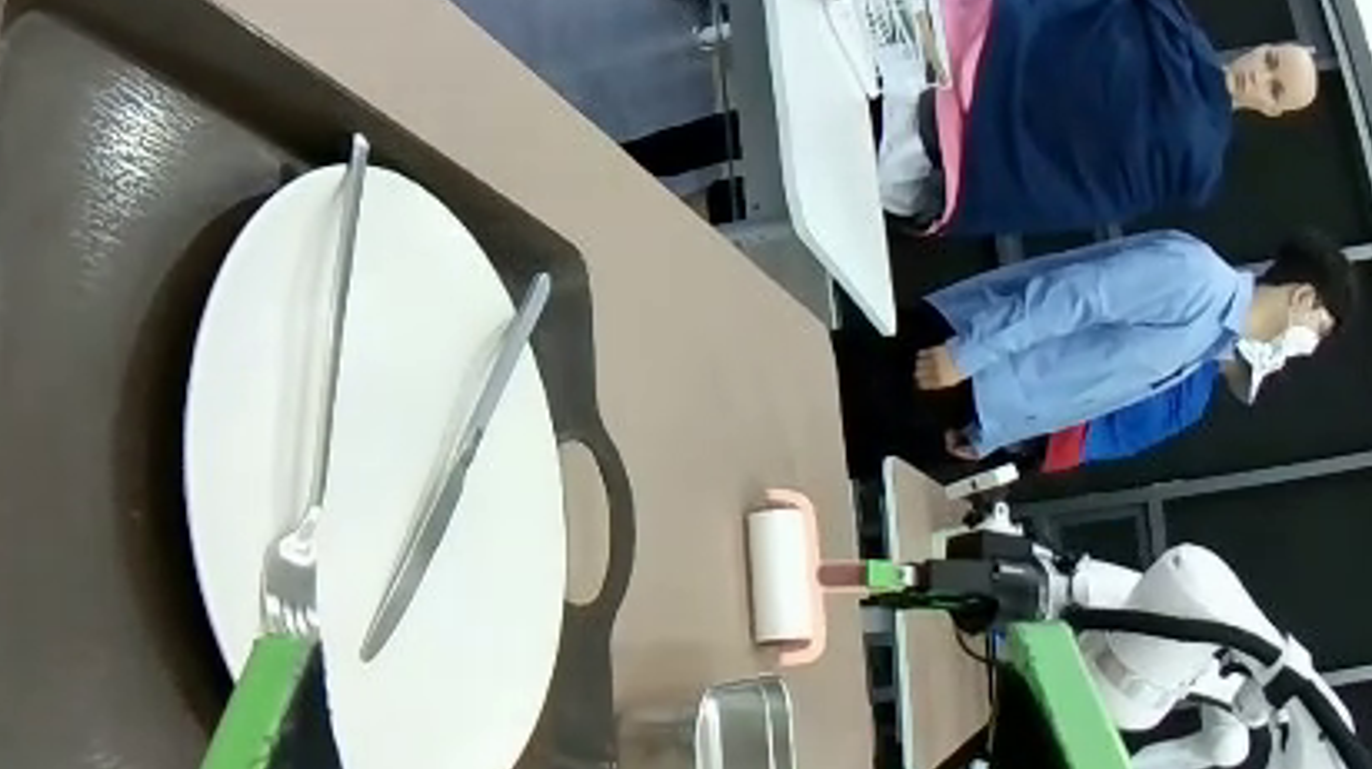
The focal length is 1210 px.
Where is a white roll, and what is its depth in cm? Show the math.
Location: (780, 580)
Edges: (778, 507), (786, 640)
Apparent size = √((786 − 778)² + (640 − 507)²) = 133 px
Real size ≈ 10.3 cm
Depth = focal length × real size / apparent size = 1210 × 10.3 / 133 = 93.7 cm
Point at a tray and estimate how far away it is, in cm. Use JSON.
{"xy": [138, 121], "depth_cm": 37.2}
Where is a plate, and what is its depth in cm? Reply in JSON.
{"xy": [434, 720], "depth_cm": 45.1}
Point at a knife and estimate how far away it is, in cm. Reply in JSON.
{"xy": [441, 504], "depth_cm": 48.5}
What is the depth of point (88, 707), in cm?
31.3
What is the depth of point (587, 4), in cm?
297.8
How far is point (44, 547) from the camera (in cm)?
31.0
